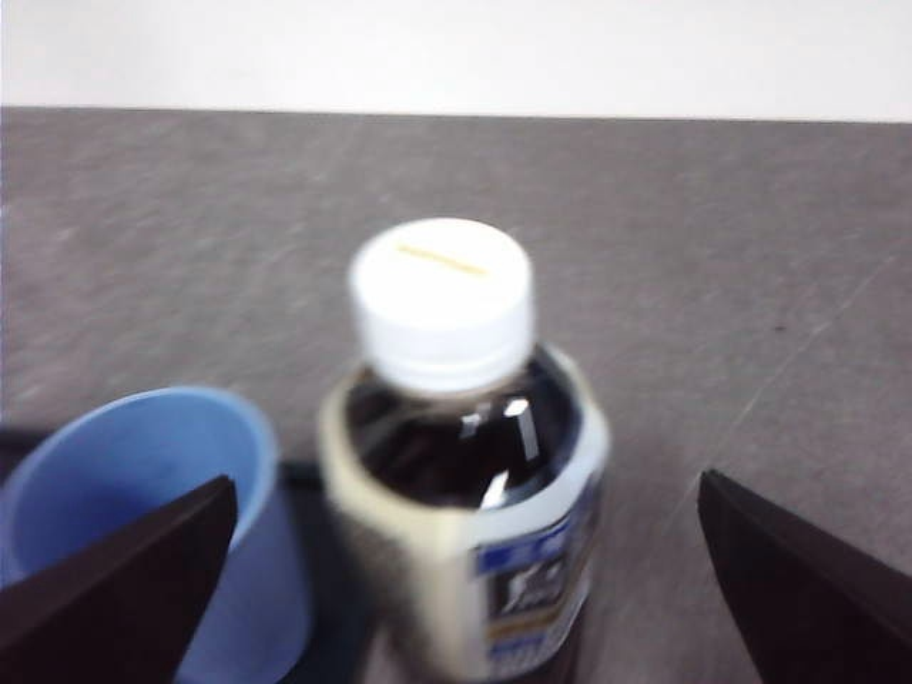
Two claims: the blue cup is to the left of the bottle at (466, 438), or the blue cup is to the right of the bottle at (466, 438), from the camera's view. Which direction appears in the false claim: left or right?
Answer:
right
If the arm slides the bottle at (466, 438) to the left in the image, does that move it away from or toward the blue cup?
Answer:
toward
Would the bottle at (466, 438) need a longer hook than the blue cup to pull it in to the camera?
Answer:
no
To make the blue cup as far from the camera as the bottle at (466, 438), which way would the blue cup need to move, toward the camera or away from the camera?
Answer:
toward the camera
